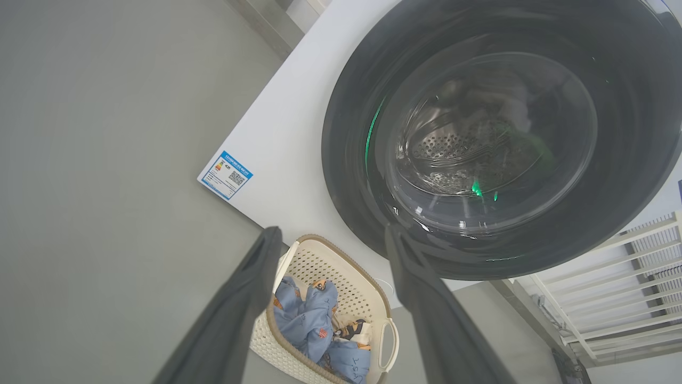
### How far away does the white slatted rack near column 628, row 288 sit from the point where this was shot?
(A) 2707 mm (B) 1265 mm
(B)

### How far do you reckon the spot at column 347, row 240 is from the white slatted rack near column 628, row 288?
(A) 929 mm (B) 510 mm (C) 280 mm (D) 1691 mm
(D)

### How much distance separates the camera from the spot at column 347, row 240?
(A) 376 mm (B) 533 mm (C) 756 mm
(B)

### I'd like to know which is nearer the camera: the spot at column 83, row 177 or the spot at column 351, row 335.
(A) the spot at column 351, row 335 (B) the spot at column 83, row 177
(B)

### How far is the spot at column 260, row 139 located from the spot at column 119, row 119?
(A) 421 mm (B) 285 mm (C) 913 mm (D) 620 mm
(B)

